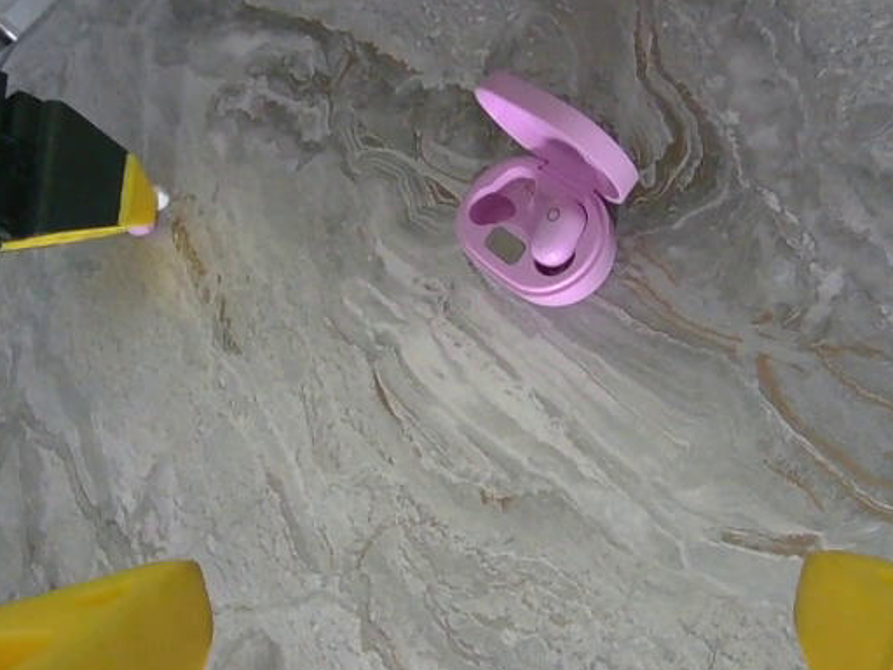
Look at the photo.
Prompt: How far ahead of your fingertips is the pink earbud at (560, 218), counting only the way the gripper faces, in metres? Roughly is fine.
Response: 0.13 metres more.

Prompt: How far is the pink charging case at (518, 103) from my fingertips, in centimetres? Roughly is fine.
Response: Approximately 14 centimetres.

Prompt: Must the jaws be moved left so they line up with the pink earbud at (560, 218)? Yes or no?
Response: no

